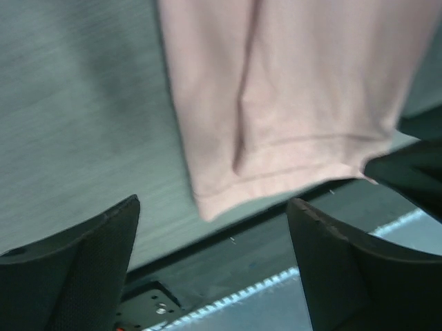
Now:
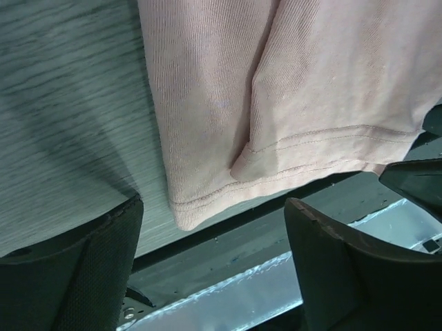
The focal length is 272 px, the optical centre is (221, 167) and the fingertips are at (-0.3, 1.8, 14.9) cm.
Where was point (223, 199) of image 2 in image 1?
[232, 195]
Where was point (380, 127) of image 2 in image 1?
[352, 135]
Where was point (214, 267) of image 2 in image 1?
[234, 271]
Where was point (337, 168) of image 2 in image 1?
[326, 172]
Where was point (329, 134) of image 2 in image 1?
[309, 141]
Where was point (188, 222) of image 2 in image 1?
[208, 213]
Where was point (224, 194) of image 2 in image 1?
[233, 191]
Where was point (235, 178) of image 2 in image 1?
[238, 175]
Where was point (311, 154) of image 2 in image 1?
[298, 158]
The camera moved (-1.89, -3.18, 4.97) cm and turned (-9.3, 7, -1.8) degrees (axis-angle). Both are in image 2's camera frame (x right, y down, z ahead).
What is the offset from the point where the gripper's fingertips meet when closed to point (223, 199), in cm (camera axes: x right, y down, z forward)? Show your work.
Same point in image 1: (232, 195)
Lens distortion: small
Without the rotation = (232, 195) rotated by (9.3, -7, 1.8) degrees = (198, 151)
Parallax in y = 151 - 199 = -48 px
Pixels from centre = 151 - 167 = -16 px
Depth = (focal length × move down - pixels from centre × move ahead) / parallax = (272 × (-3.18) - (-16) × 4.97) / (-48) = (-864.96 - (-79.52)) / (-48) = -785.44 / (-48) = 16.4 cm
Right of the camera = (x - centre x) × depth / focal length = (223 - 221) × 16.4 / 272 = 0.1 cm
Down from the camera = (y - centre y) × depth / focal length = (199 - 167) × 16.4 / 272 = 1.9 cm
From the fingertips = (right, down, depth) - fingertips = (0.1, 1.9, 16.4) - (-0.3, 1.8, 14.9) = (0.4, 0.1, 1.5) cm
Is that point where the fingertips would close? maybe
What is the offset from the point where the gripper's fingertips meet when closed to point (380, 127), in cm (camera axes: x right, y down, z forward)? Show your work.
Same point in image 1: (352, 135)
Lens distortion: small
Without the rotation = (352, 135) rotated by (9.3, -7, 1.8) degrees = (318, 95)
Parallax in x = 318 - 380 = -62 px
Pixels from centre = 318 - 221 = 97 px
Depth = (focal length × move right - pixels from centre × move ahead) / parallax = (272 × (-1.89) - 97 × 4.97) / (-62) = (-514.08 - 482.09) / (-62) = -996.17 / (-62) = 16.1 cm
Right of the camera = (x - centre x) × depth / focal length = (380 - 221) × 16.1 / 272 = 9.4 cm
Down from the camera = (y - centre y) × depth / focal length = (127 - 167) × 16.1 / 272 = -2.4 cm
From the fingertips = (right, down, depth) - fingertips = (9.4, -2.4, 16.1) - (-0.3, 1.8, 14.9) = (9.7, -4.2, 1.2) cm
Is that point where the fingertips would close? no
